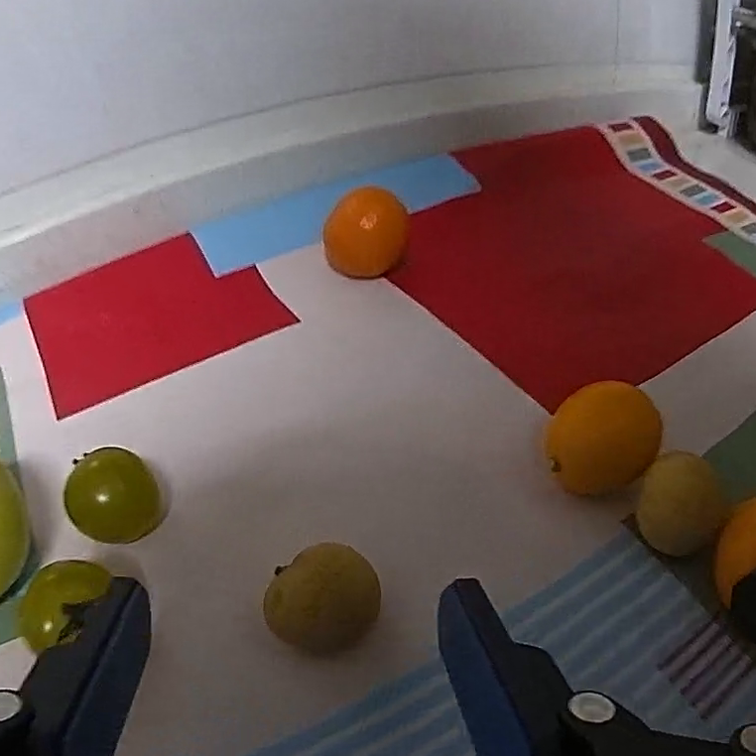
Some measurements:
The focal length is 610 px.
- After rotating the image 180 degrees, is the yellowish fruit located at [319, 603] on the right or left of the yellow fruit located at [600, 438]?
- Right.
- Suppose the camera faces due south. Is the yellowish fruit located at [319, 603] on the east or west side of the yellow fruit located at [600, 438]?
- East.
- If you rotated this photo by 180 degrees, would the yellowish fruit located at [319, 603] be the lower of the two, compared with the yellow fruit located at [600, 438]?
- No.
